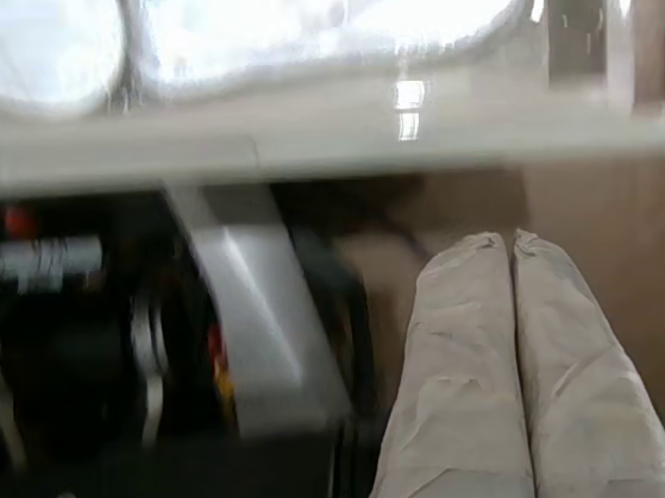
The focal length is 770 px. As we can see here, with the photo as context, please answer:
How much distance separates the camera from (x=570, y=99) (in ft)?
1.340

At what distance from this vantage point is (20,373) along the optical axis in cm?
79.3

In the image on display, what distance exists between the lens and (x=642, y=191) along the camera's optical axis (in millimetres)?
934

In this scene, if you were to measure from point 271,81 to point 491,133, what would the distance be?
0.199 metres

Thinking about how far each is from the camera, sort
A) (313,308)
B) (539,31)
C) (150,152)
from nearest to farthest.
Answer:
(150,152)
(539,31)
(313,308)

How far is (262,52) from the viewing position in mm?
523

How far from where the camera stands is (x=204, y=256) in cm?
72.0

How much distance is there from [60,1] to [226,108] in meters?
0.117

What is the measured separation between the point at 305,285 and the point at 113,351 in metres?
0.204

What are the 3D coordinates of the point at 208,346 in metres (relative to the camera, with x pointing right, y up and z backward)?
(-0.120, -0.098, -0.780)

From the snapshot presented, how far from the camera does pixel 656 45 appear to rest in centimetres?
90.8

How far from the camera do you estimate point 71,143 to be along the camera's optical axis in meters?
0.385

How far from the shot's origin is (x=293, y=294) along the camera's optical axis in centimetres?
73.2

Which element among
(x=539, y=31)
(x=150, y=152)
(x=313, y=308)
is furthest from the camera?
(x=313, y=308)

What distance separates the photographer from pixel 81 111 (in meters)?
0.526

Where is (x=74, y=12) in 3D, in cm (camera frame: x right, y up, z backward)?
(-15.8, 14.7, -51.7)

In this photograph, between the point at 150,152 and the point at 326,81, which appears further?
the point at 326,81

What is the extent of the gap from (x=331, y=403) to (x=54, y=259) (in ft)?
0.941

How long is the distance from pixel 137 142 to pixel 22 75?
0.187 m

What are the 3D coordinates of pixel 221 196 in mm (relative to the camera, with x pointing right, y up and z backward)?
(-97, 46, -722)

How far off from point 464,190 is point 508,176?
5.9 centimetres

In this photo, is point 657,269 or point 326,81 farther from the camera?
point 657,269

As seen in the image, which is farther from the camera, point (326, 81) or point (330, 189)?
point (330, 189)
